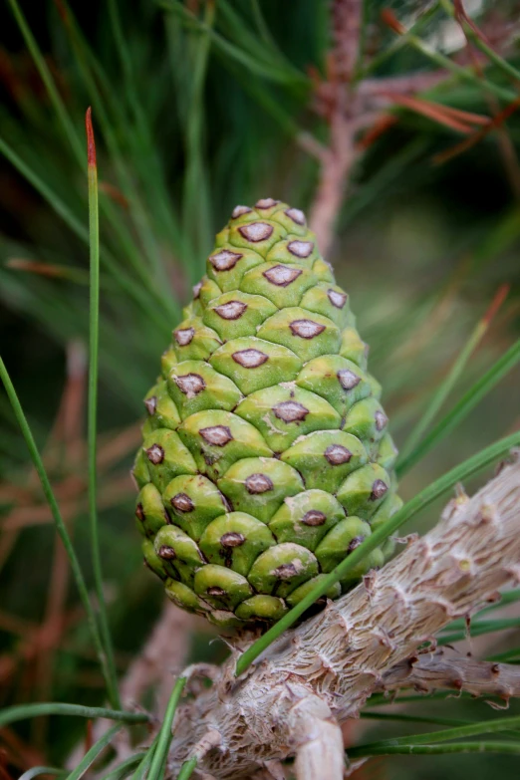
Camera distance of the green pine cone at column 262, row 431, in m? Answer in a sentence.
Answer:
From the lens, the green pine cone at column 262, row 431 is about 0.189 metres away.
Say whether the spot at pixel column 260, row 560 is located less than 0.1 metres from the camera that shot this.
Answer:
no
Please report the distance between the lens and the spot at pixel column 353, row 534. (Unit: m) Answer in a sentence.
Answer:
Looking through the camera, the spot at pixel column 353, row 534 is about 0.188 metres away.
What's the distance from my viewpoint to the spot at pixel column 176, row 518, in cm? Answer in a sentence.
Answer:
Seen from the camera, the spot at pixel column 176, row 518 lies at a depth of 19.3 centimetres.
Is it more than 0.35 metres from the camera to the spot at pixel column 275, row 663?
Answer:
no
